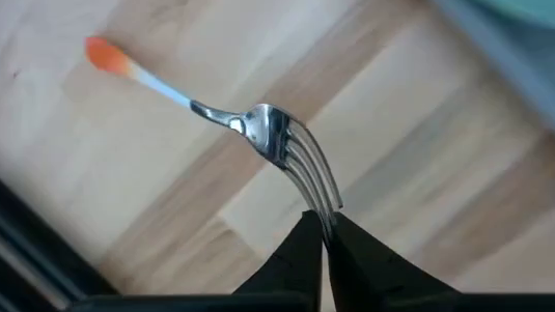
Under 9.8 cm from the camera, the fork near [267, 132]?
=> nope
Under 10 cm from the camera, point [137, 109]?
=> nope
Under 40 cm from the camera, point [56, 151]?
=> yep
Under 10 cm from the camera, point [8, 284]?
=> nope
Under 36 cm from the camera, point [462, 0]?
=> yep
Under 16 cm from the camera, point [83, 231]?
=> nope
